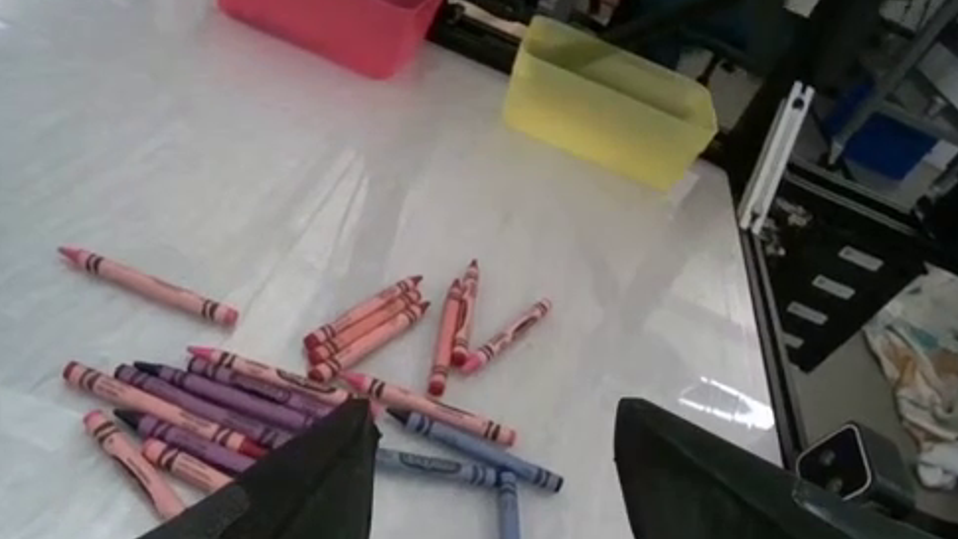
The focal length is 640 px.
> To push the pink crayon near (x=103, y=267) toward the gripper, which side of it should your hand go on, right or left, as seen from the camera?
Left.
> Which direction, left or right, would you tug the pink crayon near (x=103, y=267) to get it nearer the middle of the image?
Right.
> Which way, left or right in the image, would the purple crayon near (x=214, y=453) be shoved if the blue crayon near (x=415, y=421) were pushed straight into it?
Left.
> If the photo were rotated a quarter turn counterclockwise, would the purple crayon near (x=214, y=453) end up nearer the top or bottom?
Bottom.
